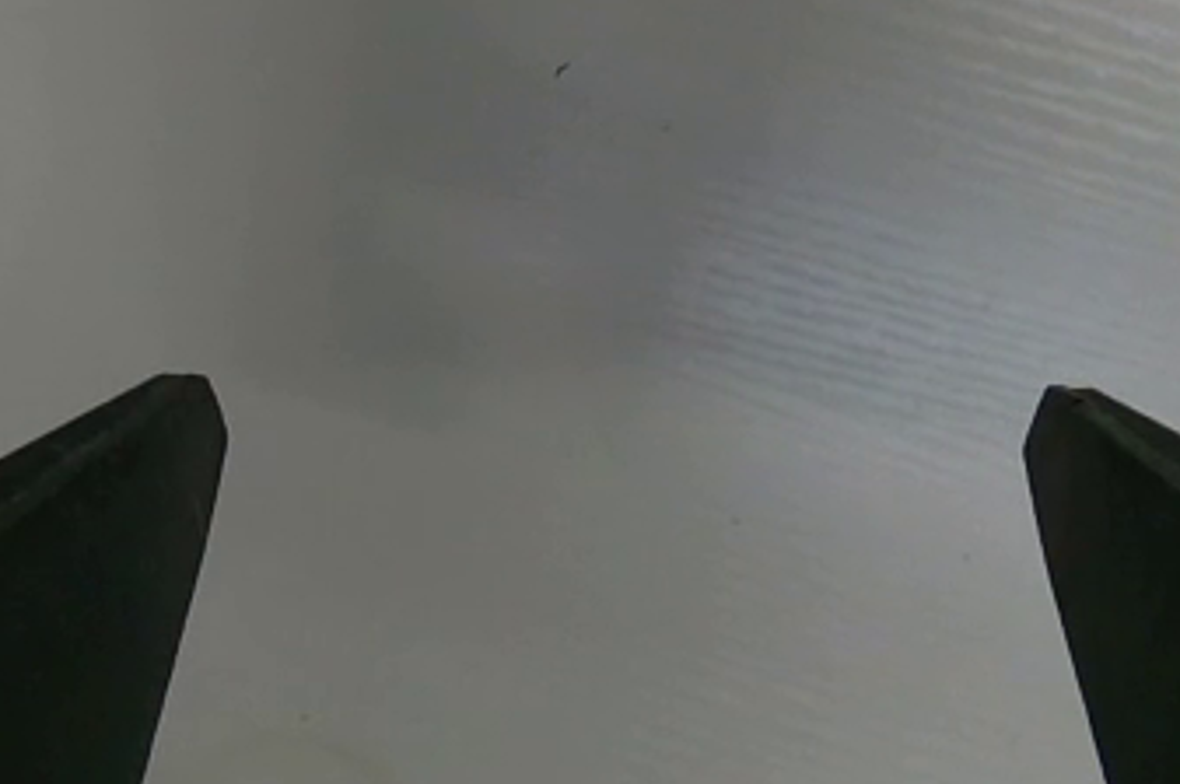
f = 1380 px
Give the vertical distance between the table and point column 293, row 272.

0 centimetres

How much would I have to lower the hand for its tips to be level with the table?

9 centimetres

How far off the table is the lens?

22 centimetres

